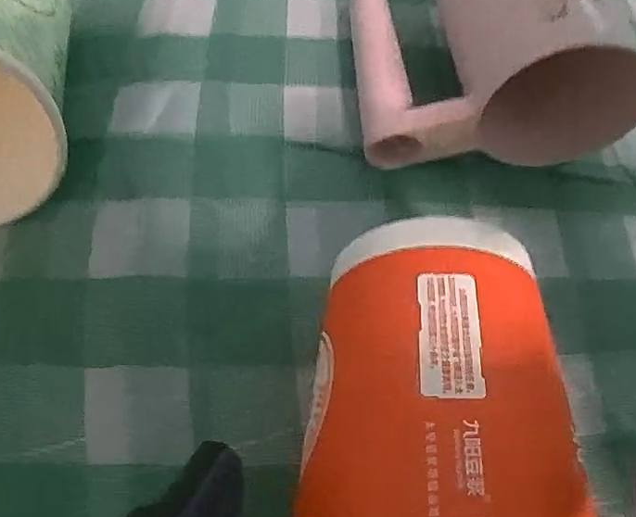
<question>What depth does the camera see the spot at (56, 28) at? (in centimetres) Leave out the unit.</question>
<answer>17.0</answer>
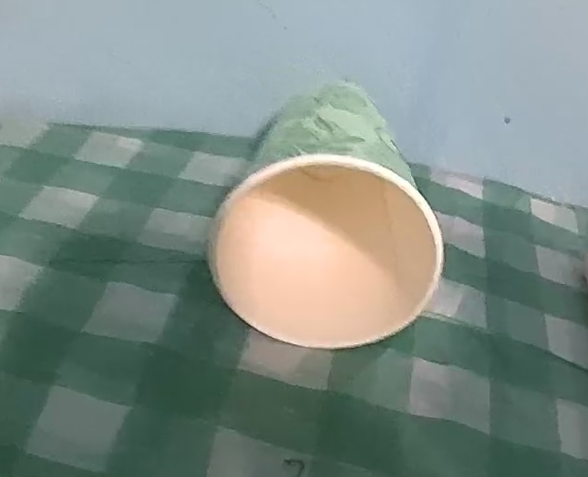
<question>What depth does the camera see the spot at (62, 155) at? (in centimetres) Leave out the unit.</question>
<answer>31.6</answer>
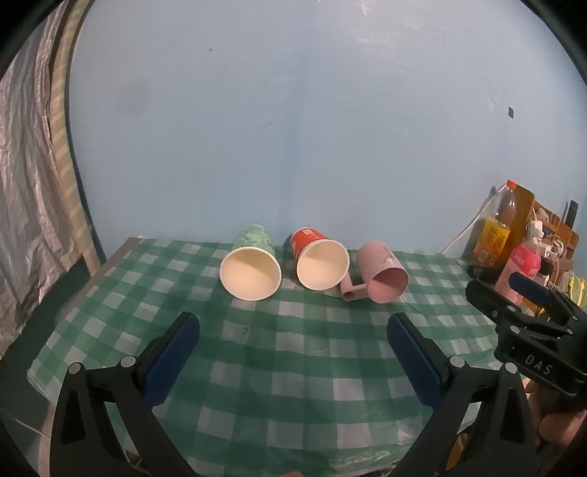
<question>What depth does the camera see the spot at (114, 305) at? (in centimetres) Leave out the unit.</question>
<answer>25.5</answer>
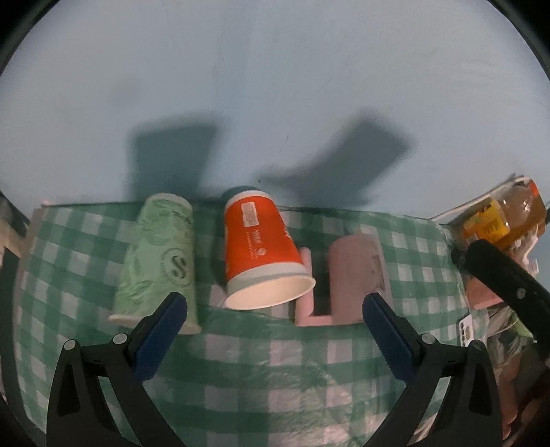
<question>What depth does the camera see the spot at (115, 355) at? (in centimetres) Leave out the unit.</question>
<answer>4.9</answer>
